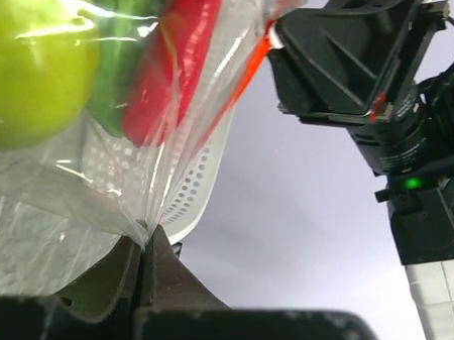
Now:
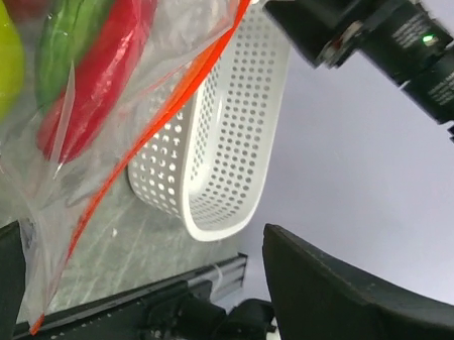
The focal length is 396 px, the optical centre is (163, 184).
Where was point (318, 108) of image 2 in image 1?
[260, 100]
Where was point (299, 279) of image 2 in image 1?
on the gripper
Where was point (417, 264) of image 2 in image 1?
[339, 256]
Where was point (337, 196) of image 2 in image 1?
[272, 188]
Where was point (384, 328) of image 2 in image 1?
on the gripper
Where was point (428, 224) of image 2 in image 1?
[352, 220]
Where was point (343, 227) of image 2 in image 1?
[276, 219]
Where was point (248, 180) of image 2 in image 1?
[199, 175]
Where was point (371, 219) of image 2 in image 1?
[302, 213]
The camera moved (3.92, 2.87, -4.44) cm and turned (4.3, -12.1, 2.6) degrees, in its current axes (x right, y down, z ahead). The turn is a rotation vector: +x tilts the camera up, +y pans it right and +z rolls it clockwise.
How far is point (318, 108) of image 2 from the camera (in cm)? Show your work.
Match in image 1: (260, 100)
Lens distortion: small
Without the rotation = (260, 100) rotated by (-4.3, 12.1, -2.6) degrees = (349, 119)
Shift in x = 349 − 318 = 31 px
Pixels from centre = 349 − 163 = 186 px
Depth = (focal length × move right − pixels from centre × move ahead) / shift = (396 × 3.92 − 186 × (-4.44)) / 31 = (1552.32 − (-825.84)) / 31 = 2378.16 / 31 = 76.7 cm
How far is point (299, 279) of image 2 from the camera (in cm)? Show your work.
Match in image 1: it moves with the camera, so can't triangulate
Depth ≈ 11.0 cm
